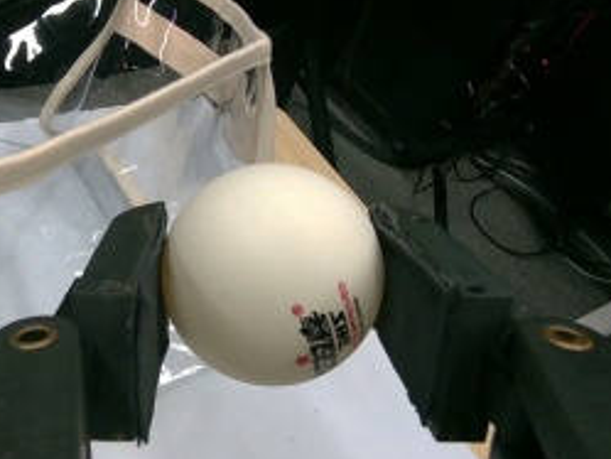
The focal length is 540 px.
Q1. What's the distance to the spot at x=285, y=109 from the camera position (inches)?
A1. 64.6

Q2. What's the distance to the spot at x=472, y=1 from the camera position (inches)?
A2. 52.6

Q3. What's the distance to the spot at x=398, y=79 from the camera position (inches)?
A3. 60.5

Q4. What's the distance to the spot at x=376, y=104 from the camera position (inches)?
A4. 63.6

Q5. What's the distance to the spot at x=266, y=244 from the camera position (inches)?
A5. 3.3

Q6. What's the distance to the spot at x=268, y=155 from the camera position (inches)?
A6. 10.0

